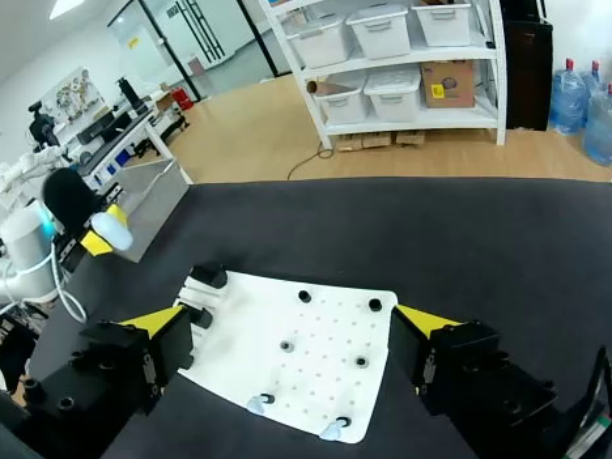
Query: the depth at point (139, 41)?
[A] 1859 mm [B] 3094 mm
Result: B
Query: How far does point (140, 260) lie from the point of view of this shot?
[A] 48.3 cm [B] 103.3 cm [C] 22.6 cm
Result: A
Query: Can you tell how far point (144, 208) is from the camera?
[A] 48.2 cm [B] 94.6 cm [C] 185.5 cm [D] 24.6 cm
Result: A
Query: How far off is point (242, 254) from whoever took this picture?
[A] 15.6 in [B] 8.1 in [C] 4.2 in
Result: A
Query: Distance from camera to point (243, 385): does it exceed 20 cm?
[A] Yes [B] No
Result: A
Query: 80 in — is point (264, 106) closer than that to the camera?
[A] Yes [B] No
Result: B
